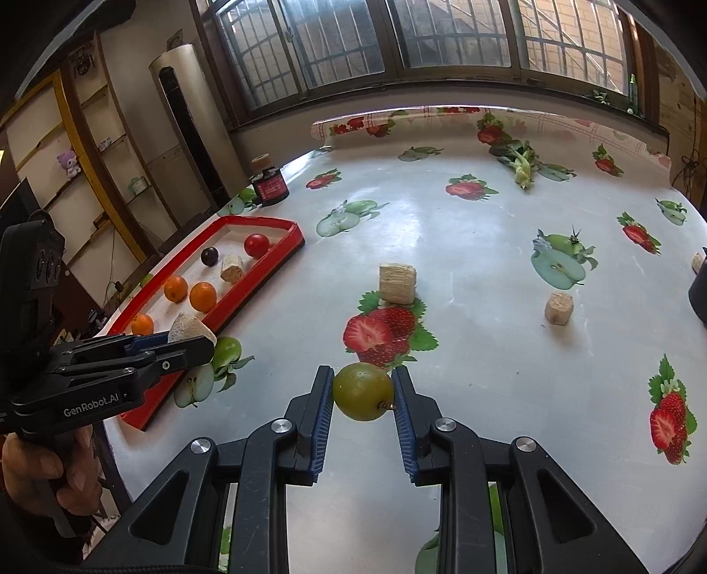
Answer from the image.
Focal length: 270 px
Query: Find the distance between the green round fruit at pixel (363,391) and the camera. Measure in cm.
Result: Approx. 10.9 centimetres
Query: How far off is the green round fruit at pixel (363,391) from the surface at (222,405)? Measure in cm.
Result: Approx. 15.7 centimetres
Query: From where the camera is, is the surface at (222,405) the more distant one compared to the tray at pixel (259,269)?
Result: No
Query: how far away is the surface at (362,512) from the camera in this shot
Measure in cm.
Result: Approx. 12.8 centimetres
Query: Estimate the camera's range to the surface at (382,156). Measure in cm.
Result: Approx. 50.1 centimetres
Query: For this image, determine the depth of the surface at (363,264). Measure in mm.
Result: Approx. 276 millimetres
